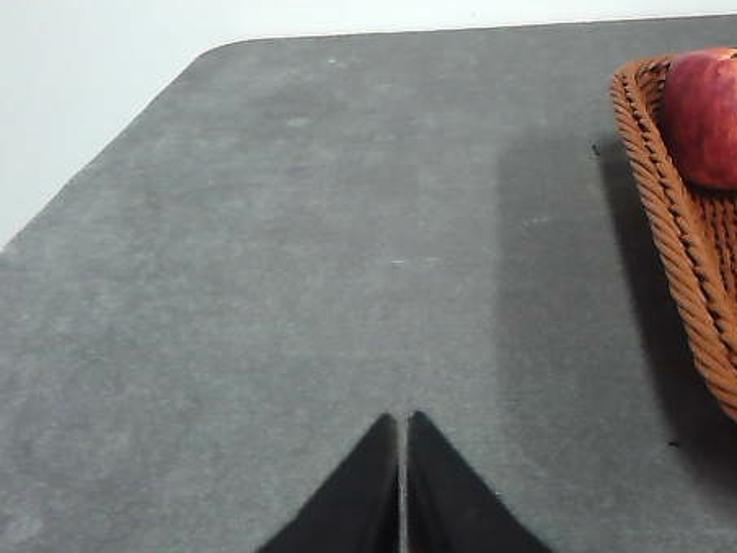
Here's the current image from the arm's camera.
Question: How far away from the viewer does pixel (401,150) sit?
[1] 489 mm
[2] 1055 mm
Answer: 1

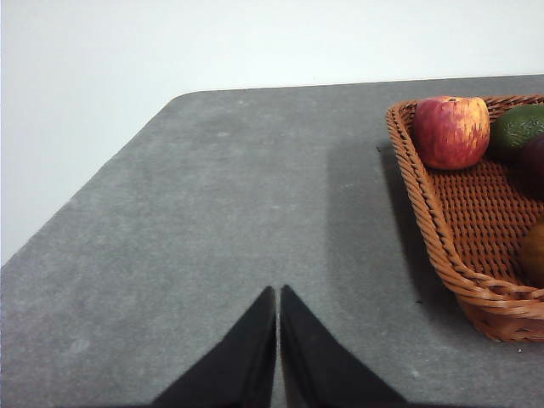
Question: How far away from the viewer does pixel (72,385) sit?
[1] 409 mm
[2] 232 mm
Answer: 2

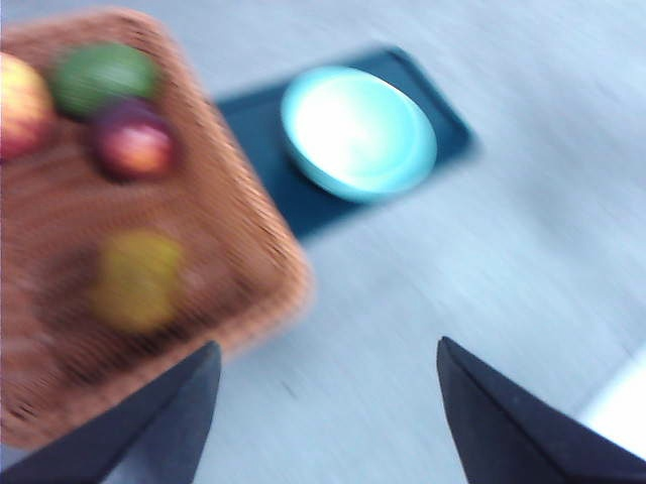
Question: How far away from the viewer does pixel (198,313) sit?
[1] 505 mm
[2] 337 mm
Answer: 2

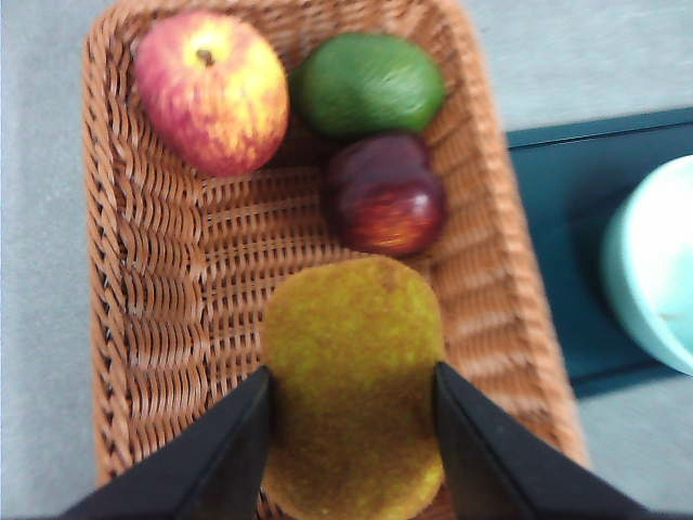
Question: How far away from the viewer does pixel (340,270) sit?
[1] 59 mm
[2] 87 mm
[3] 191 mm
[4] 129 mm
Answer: 4

